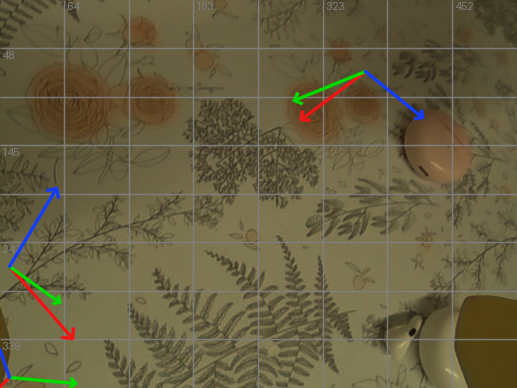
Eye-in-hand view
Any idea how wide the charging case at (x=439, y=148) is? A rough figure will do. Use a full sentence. To fit around the charging case at (x=439, y=148), the fingers should spread 49 millimeters.
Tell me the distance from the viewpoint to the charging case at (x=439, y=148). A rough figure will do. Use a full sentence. The charging case at (x=439, y=148) appears at a camera distance of 317 millimeters.
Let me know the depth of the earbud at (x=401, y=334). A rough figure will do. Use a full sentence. The depth of the earbud at (x=401, y=334) is 272 millimeters.
